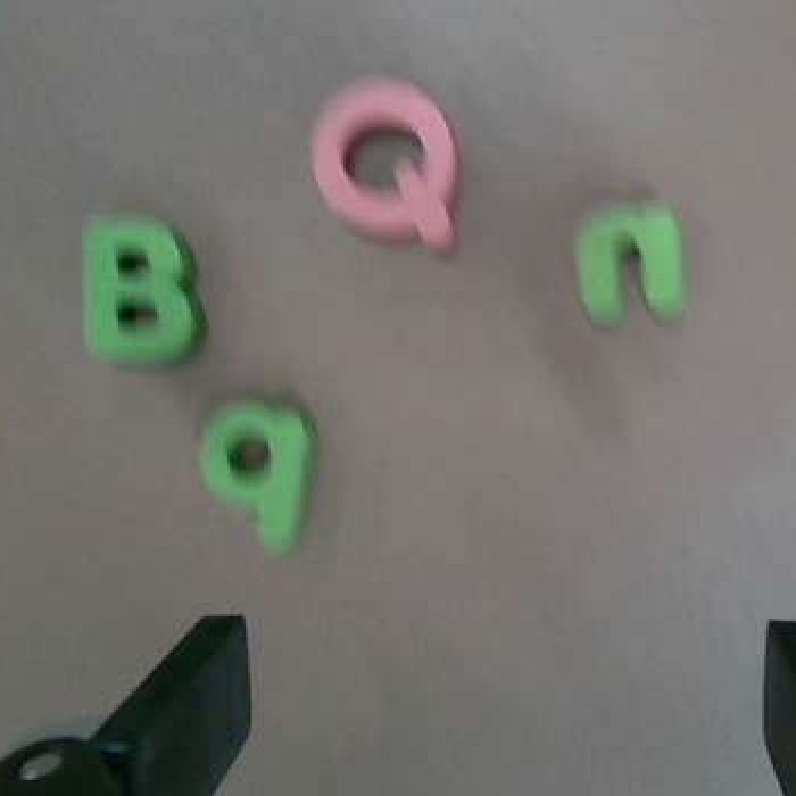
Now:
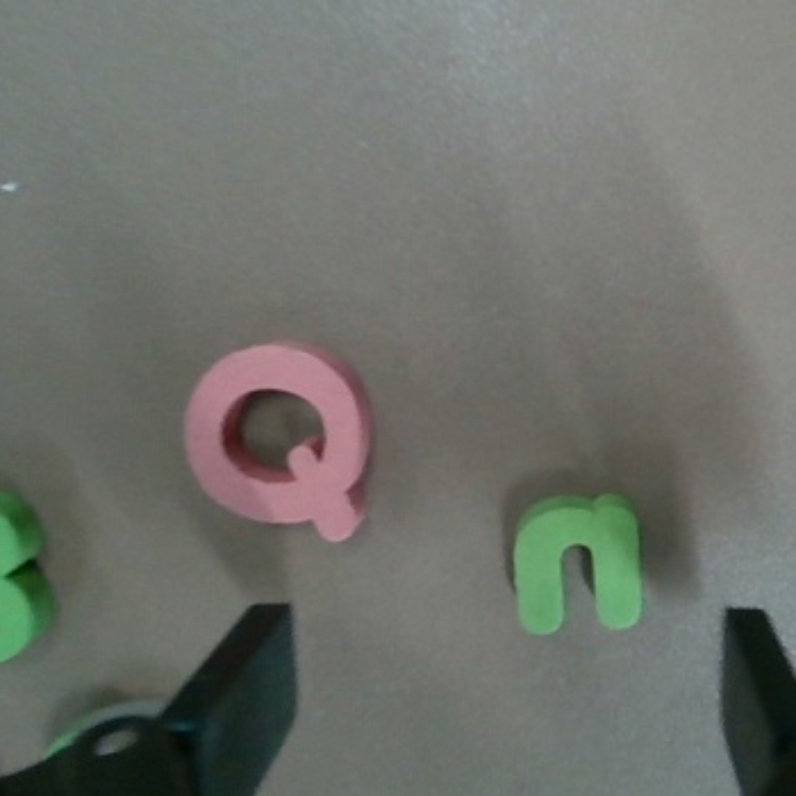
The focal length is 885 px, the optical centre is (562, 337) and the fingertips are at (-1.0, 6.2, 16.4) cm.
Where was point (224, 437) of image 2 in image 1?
[344, 157]
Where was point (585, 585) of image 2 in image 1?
[635, 282]
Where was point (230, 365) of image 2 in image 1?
[348, 97]
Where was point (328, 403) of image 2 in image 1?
[427, 126]
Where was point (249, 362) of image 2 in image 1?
[363, 94]
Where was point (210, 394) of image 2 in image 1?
[333, 121]
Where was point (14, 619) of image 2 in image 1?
[176, 319]
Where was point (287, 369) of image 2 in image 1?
[394, 99]
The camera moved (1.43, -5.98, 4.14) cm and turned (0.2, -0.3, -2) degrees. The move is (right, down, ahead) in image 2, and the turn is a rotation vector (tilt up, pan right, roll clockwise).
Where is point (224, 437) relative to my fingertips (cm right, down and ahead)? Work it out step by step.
Match in image 1: (344, 157)
Lens distortion: small
Corrected for the turn = (344, 157) rotated by (-0.2, 0.3, 2) degrees = (355, 153)
Parallax in y = 153 - 437 = -284 px
Pixels from centre = 153 - 337 = -184 px
Depth = (focal length · move down - pixels from centre · move ahead) / parallax = (885 · (-5.98) - (-184) · 4.14) / (-284) = (-5292.3 - (-761.76)) / (-284) = -4530.54 / (-284) = 16.0 cm
Right of the camera = (x - centre x) · depth / focal length = (224 - 562) · 16.0 / 885 = -6.1 cm
Down from the camera = (y - centre y) · depth / focal length = (437 - 337) · 16.0 / 885 = 1.8 cm
From the fingertips = (right, down, depth) - fingertips = (-6.1, 1.8, 16.0) - (-1.0, 6.2, 16.4) = (-5.1, -4.4, -0.4) cm
Between the fingers? no
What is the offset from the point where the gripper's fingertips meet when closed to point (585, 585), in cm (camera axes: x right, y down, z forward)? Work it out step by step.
Match in image 1: (635, 282)
Lens distortion: small
Corrected for the turn = (635, 282) rotated by (-0.2, 0.3, 2) degrees = (641, 288)
Parallax in y = 288 - 585 = -297 px
Pixels from centre = 288 - 337 = -49 px
Depth = (focal length · move down - pixels from centre · move ahead) / parallax = (885 · (-5.98) - (-49) · 4.14) / (-297) = (-5292.3 - (-202.86)) / (-297) = -5089.44 / (-297) = 17.1 cm
Right of the camera = (x - centre x) · depth / focal length = (585 - 562) · 17.1 / 885 = 0.4 cm
Down from the camera = (y - centre y) · depth / focal length = (585 - 337) · 17.1 / 885 = 4.8 cm
From the fingertips = (right, down, depth) - fingertips = (0.4, 4.8, 17.1) - (-1.0, 6.2, 16.4) = (1.4, -1.4, 0.7) cm
Between the fingers? maybe
